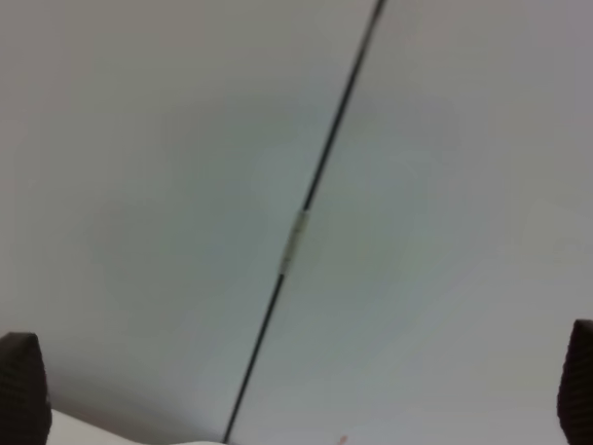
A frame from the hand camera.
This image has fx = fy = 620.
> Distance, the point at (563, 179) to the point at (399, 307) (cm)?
10.2 cm.
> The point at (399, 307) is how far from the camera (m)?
0.328 m.
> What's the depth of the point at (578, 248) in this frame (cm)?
29.0 cm.
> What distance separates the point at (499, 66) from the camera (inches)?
10.4 in.
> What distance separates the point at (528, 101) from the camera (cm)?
26.8 cm.
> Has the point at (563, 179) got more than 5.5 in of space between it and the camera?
Yes.
